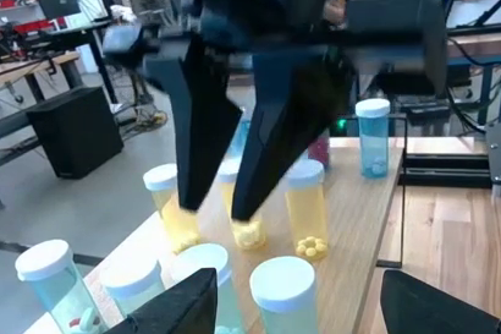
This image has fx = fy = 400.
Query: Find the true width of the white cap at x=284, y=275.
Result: Approximately 0.025 m.
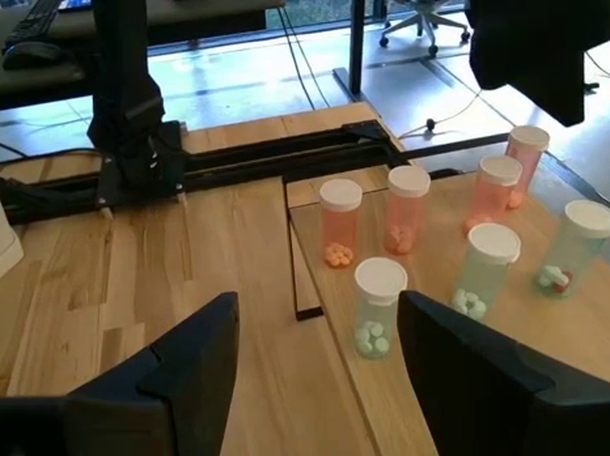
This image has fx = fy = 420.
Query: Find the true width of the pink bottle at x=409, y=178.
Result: Approximately 0.022 m.
